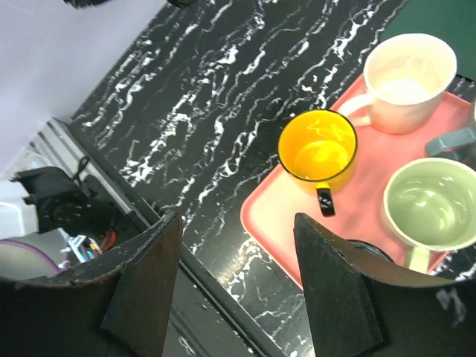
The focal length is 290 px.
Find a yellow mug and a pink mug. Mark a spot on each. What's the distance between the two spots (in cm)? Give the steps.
Yellow mug: at (319, 152), depth ≈ 40.0 cm
Pink mug: at (405, 71), depth ≈ 34.5 cm
Gap in the image plane ≈ 12.9 cm
Depth gap = 40.0 − 34.5 = 5.5 cm
Straight-line distance = √(gap in the image plane² + depth gap²) = √(12.9² + 5.5²) = 14.0 cm
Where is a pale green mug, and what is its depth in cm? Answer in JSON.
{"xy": [425, 203], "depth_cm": 34.0}
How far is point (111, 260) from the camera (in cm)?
8.6
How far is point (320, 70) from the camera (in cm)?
44.6
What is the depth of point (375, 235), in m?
0.354
